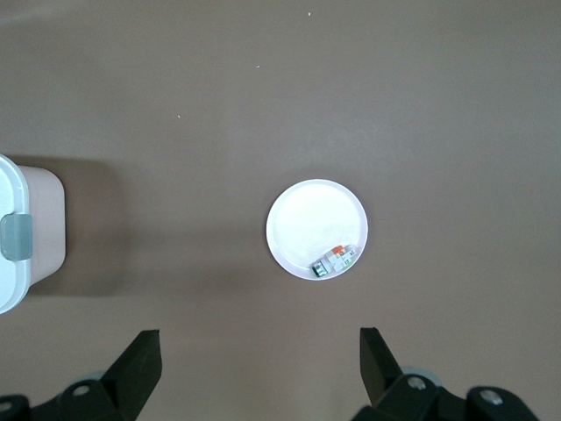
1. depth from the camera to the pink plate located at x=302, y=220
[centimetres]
Roughly 62.7 centimetres from the viewpoint.
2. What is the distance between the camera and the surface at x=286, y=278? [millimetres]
It's roughly 641 millimetres from the lens.
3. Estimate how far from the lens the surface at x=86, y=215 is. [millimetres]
The depth is 626 millimetres.
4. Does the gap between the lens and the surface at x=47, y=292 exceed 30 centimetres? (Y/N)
Y
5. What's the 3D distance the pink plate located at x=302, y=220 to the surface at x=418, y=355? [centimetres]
About 35.1 centimetres, straight-line.
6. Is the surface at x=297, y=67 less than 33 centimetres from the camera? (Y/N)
N
